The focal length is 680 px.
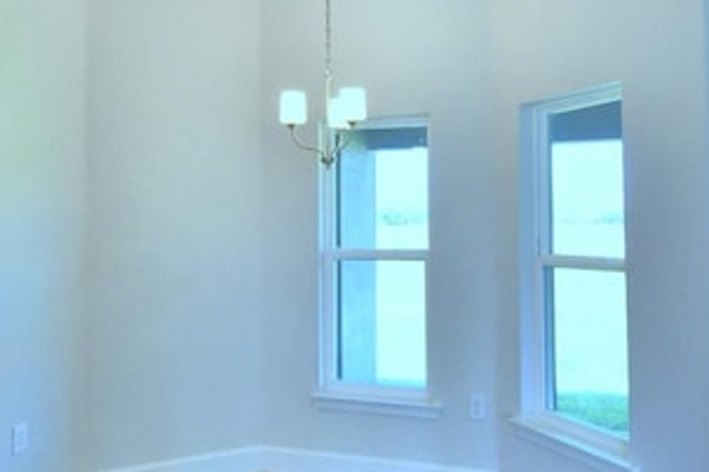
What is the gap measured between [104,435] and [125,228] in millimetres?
1099

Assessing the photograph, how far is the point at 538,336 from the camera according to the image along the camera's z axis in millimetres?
3422

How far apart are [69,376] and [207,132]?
1485 mm

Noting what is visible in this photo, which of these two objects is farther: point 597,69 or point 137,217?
point 137,217

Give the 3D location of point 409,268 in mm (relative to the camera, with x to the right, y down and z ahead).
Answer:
(308, 179, 3818)

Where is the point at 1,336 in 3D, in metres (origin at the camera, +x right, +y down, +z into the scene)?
(-1.59, 0.45, 3.04)

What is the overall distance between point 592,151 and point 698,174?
0.73 m

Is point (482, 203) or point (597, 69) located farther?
point (482, 203)

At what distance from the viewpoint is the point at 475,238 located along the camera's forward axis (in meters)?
3.59

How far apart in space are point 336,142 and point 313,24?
686 mm

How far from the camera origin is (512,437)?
350 centimetres

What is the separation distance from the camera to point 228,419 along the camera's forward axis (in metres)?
3.91

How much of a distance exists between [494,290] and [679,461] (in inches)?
47.2

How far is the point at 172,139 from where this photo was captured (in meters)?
3.71

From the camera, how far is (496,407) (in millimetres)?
3597

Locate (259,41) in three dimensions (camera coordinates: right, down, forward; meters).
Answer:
(-0.56, -1.15, 3.92)

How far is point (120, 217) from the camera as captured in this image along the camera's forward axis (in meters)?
3.60

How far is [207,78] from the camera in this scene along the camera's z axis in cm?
379

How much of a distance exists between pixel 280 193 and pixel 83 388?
1.48 meters

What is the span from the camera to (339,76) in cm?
379
